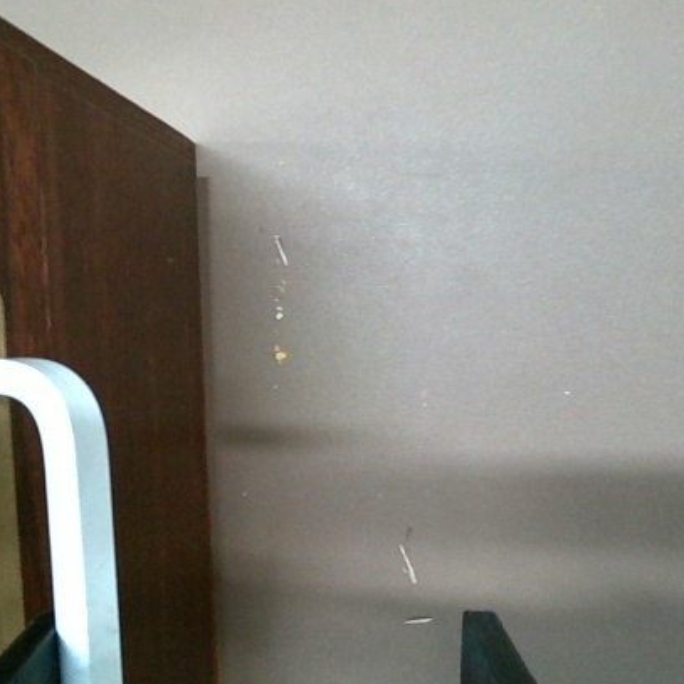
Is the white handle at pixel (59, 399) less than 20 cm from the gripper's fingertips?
yes
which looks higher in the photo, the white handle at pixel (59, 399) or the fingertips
the white handle at pixel (59, 399)
